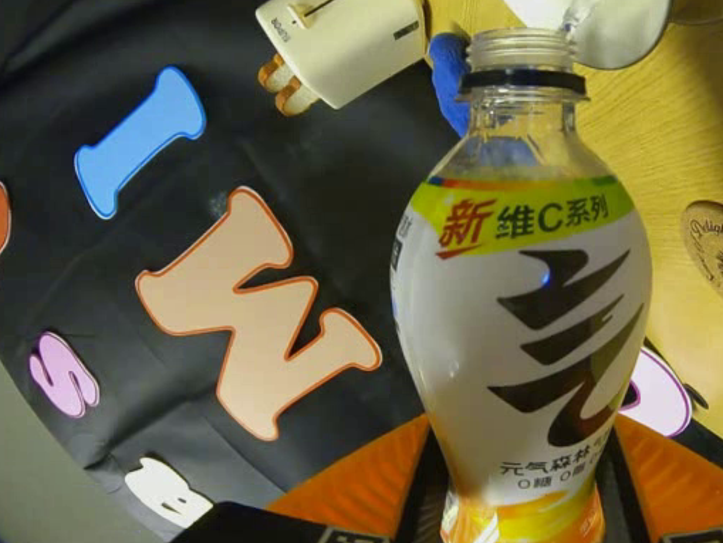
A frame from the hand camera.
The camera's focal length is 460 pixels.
Behind the point at 602,211, at a greater camera distance, sits the point at 587,540, by 3.6 cm.
In camera coordinates, the point at 185,4 has a depth of 63.8 cm.
In this photo, of the point at 414,341 and the point at 377,114, the more distant one is the point at 377,114.
The point at 544,304 lies at roughly 7.5 cm from the camera.
